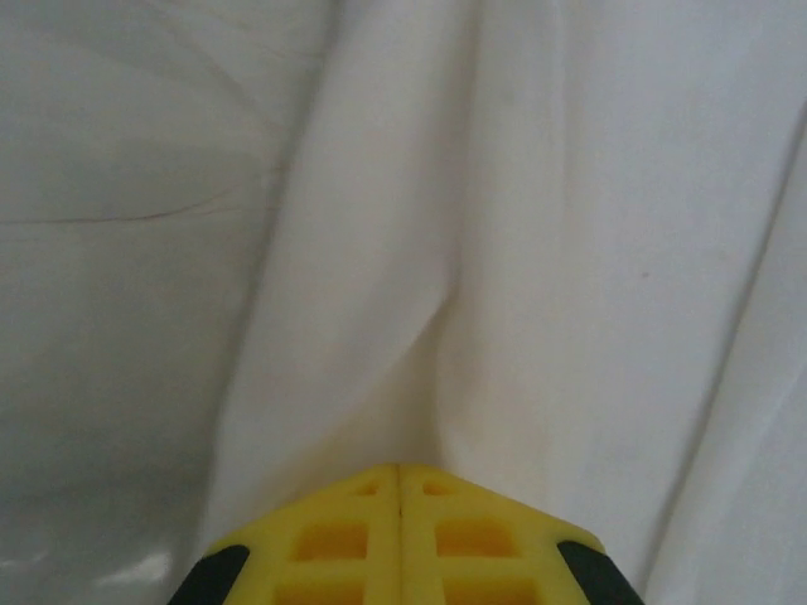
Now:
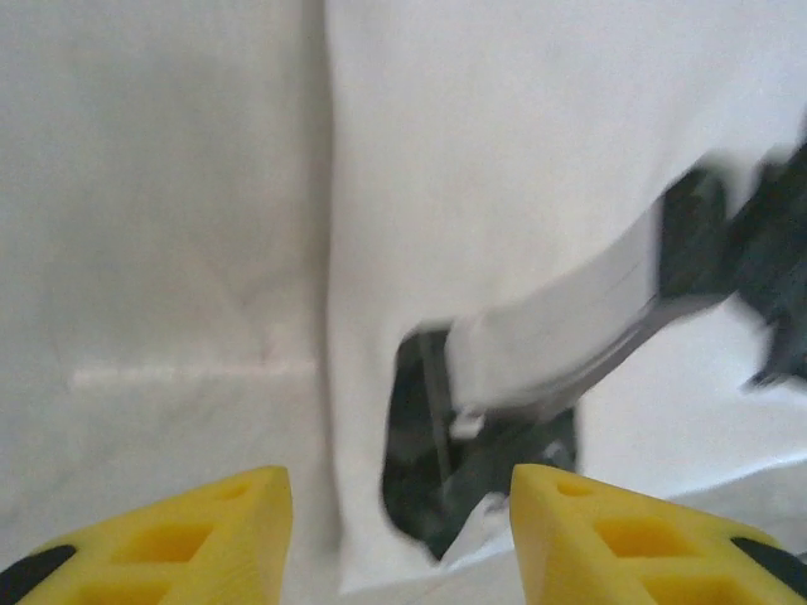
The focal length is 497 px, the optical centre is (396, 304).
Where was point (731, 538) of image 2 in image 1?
on the gripper
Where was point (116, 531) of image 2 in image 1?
on the gripper
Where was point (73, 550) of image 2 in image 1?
on the gripper
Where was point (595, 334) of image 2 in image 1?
out of view
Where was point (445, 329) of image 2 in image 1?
out of view
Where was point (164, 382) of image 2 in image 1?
out of view
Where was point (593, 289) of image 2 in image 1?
out of view
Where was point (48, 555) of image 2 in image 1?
on the gripper
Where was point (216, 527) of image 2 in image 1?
on the gripper
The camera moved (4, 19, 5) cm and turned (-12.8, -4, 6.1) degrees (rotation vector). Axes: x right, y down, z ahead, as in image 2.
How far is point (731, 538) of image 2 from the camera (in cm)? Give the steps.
In image 1: it moves with the camera, so can't triangulate
Depth ≈ 6.3 cm
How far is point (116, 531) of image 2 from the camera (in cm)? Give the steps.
In image 1: it moves with the camera, so can't triangulate
Depth ≈ 6.7 cm
